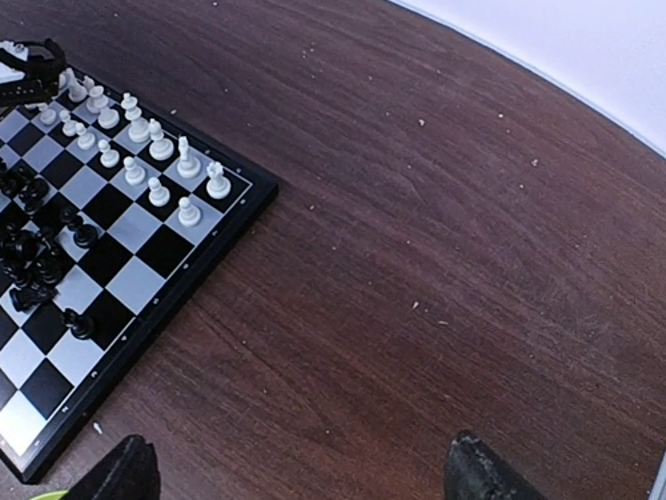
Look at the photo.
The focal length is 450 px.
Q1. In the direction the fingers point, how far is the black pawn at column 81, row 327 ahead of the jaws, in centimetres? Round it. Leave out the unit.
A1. 15

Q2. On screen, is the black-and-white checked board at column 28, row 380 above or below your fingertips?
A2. above

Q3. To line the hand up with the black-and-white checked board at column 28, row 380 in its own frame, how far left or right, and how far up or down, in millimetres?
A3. 179 left, 116 down

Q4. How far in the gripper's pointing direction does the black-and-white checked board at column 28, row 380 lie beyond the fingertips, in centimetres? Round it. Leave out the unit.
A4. 13

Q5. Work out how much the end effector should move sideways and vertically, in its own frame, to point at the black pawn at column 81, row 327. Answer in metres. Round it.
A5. 0.14 left, 0.08 down

